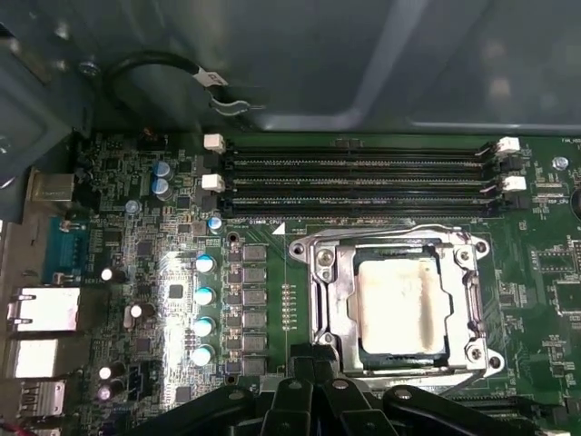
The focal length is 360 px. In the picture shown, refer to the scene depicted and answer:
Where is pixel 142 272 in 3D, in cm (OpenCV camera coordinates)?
(-7.2, 2.4, 17.5)

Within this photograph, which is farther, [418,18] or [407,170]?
[407,170]

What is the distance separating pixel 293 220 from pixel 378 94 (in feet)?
0.238

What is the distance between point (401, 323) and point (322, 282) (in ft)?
0.137

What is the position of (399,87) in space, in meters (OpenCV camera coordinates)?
(0.049, -0.060, 0.159)

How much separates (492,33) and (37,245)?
7.93 inches

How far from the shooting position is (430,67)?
0.146 meters

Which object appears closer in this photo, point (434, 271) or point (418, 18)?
point (418, 18)

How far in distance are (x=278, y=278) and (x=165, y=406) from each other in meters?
0.078

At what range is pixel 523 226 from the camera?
190 millimetres

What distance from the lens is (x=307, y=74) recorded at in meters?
0.154

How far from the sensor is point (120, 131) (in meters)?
0.189

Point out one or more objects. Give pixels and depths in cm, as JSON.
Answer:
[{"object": "motherboard", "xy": [137, 191], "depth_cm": 18.4}, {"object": "cpu", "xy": [399, 304], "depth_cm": 17.0}]

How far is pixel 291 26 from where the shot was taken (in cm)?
12.8

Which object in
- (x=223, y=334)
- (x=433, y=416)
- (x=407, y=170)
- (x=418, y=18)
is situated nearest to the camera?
(x=433, y=416)

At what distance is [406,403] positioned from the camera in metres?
0.104

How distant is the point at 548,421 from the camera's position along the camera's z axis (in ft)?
0.507

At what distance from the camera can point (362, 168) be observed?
190mm
